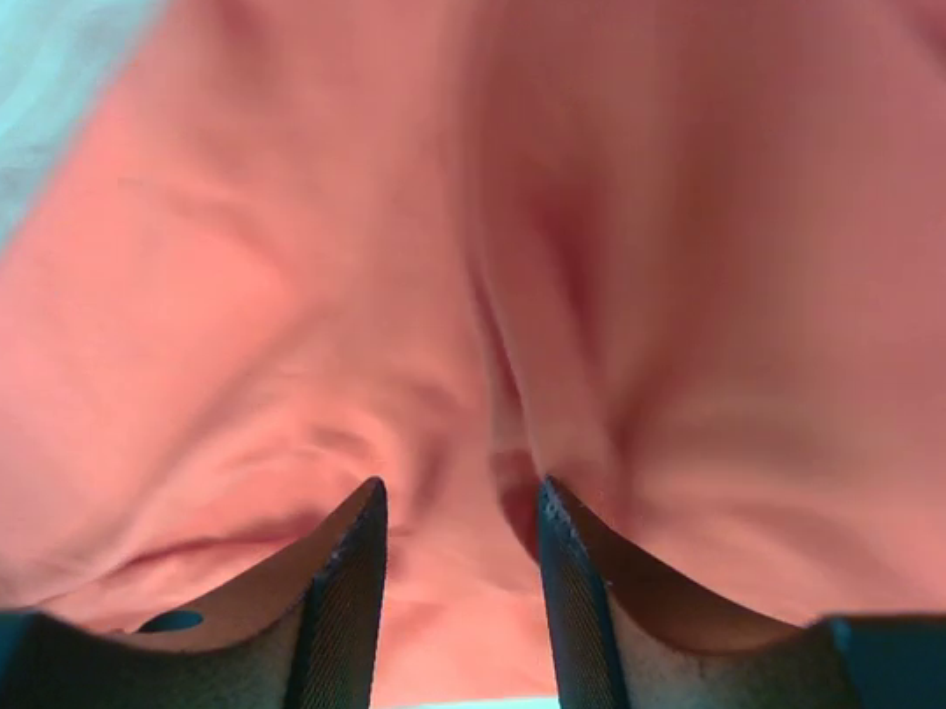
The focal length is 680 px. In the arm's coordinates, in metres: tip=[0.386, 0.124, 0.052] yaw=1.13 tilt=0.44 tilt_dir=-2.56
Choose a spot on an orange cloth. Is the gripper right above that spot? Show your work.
Orange cloth: pixel (680, 246)
Spot straight below the gripper: (495, 437)
Gap right in the picture ≈ 0.034 m
Gap up in the picture ≈ 0.054 m
Picture right, in the arm's axes = (cos(yaw), sin(yaw)) = (cos(1.13), sin(1.13)) = (0.427, 0.904)
Picture up, in the arm's axes = (-sin(yaw), cos(yaw)) = (-0.904, 0.427)
Move = gap right × picture right + gap up × picture up = 0.034 × (0.427, 0.904) + 0.054 × (-0.904, 0.427) = (-0.034, 0.054) m
Goal = tip + move = (0.386, 0.124) + (-0.034, 0.054) = (0.352, 0.178) m
Distance to move = √((-0.034)² + 0.054²) = 0.064 m
Lined up (within 0.02 m)? 0.064 ≥ 0.02, so no
